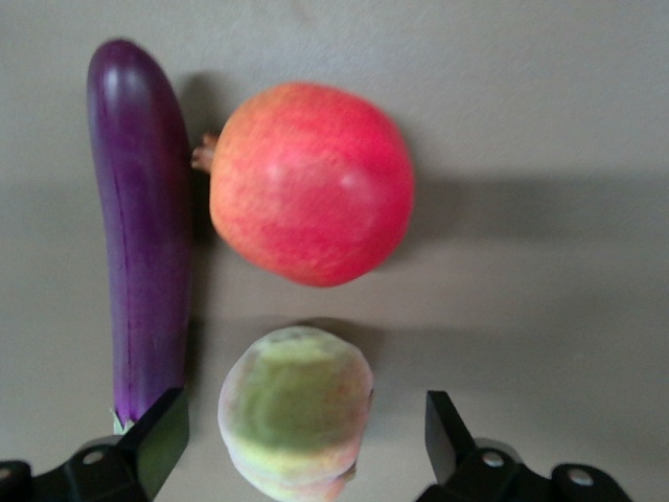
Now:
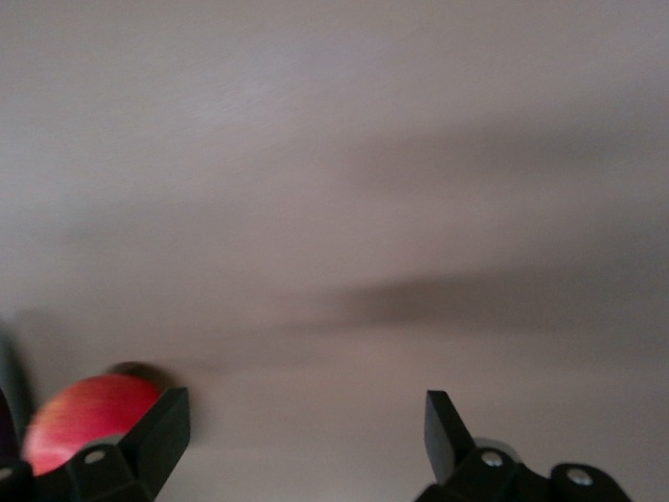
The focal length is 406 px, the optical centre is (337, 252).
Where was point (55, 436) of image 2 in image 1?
[286, 120]
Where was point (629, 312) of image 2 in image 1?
out of view
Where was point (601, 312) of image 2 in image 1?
out of view
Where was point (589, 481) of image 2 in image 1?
on the gripper
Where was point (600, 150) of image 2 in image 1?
out of view
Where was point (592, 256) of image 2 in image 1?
out of view
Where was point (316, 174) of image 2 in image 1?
out of view
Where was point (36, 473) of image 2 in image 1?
on the gripper
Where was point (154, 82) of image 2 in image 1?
out of view
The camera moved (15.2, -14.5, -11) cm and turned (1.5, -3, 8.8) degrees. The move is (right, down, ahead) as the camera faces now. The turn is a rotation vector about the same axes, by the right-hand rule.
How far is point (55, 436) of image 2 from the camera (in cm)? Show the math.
Match in image 1: (286, 120)
Lens distortion: small
With the camera's turn undone = (286, 120) rotated by (-1.5, 3, -8.8) degrees = (289, 140)
Shift in y = 140 - 436 = -296 px
Pixels from centre = 140 - 252 = -112 px
Depth = (focal length × move down - pixels from centre × move ahead) / shift = (406 × (-14.5) - (-112) × (-11)) / (-296) = (-5887 - 1232) / (-296) = -7119 / (-296) = 24.1 cm
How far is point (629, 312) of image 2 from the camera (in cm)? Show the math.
Match in image 1: out of view, so can't triangulate
Depth ≈ 22.4 cm
